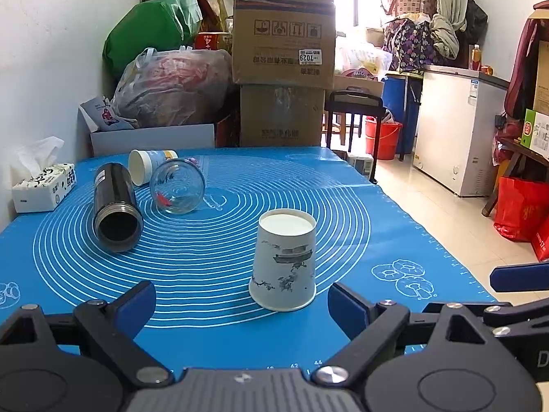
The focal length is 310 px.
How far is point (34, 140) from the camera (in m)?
0.527
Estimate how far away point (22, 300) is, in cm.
26.4
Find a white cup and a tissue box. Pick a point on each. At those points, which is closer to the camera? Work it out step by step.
White cup: at (282, 284), depth: about 26.5 cm
Tissue box: at (40, 193), depth: about 45.0 cm
Compare the depths: 26.5 < 45.0
Answer: white cup
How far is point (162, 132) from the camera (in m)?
0.775
